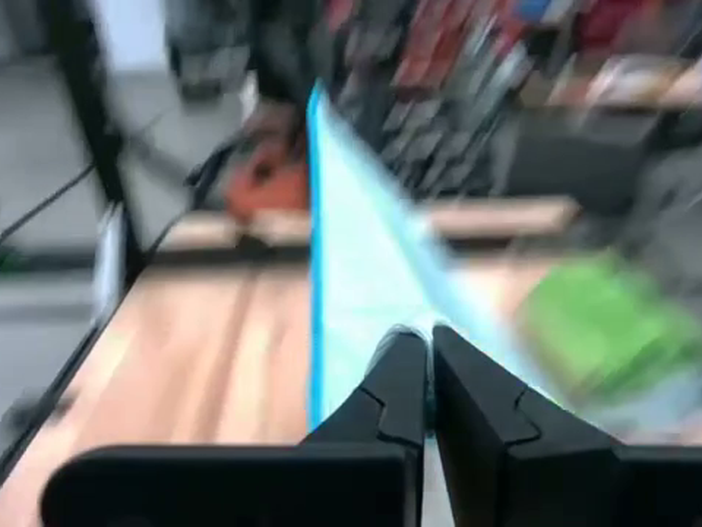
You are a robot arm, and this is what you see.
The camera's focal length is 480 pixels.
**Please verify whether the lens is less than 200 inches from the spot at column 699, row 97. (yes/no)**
yes

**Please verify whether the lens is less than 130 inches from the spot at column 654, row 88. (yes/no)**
yes

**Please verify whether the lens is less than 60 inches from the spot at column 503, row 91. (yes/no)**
no

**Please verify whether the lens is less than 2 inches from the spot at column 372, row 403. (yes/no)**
no

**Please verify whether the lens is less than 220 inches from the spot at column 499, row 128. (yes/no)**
yes

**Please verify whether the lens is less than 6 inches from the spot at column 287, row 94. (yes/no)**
no

